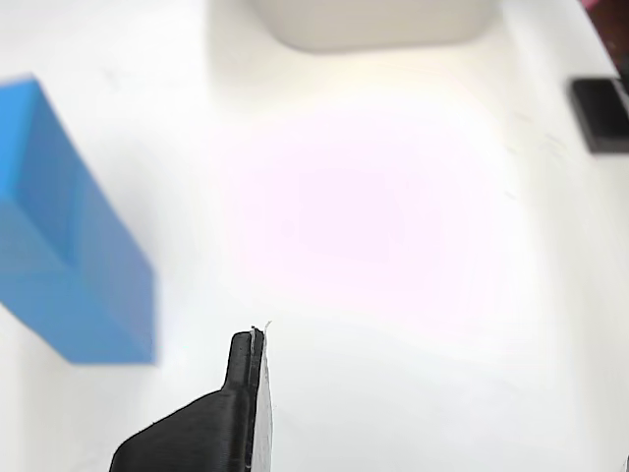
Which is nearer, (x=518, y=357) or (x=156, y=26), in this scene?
(x=518, y=357)

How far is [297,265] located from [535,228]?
123 millimetres

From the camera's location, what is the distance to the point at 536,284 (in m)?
0.320

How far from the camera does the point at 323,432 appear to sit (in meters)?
0.289

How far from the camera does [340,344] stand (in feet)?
1.014

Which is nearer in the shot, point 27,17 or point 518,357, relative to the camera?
point 518,357

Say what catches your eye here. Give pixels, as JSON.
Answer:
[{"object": "blurred blue block", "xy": [69, 265]}]

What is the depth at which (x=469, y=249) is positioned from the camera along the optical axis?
1.086 ft

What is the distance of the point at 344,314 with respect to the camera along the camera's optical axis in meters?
0.316

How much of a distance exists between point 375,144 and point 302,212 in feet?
0.189

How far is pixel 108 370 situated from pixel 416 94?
0.226 metres

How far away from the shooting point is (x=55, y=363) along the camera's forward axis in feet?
1.006

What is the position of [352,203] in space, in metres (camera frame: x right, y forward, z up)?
(0.010, 0.346, 0.018)

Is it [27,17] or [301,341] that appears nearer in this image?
[301,341]

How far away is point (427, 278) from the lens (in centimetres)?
32.4

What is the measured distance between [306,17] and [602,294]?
9.20 inches

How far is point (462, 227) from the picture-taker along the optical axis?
33.7cm

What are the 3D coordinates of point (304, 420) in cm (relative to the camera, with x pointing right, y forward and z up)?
(-1.3, 29.2, -8.1)
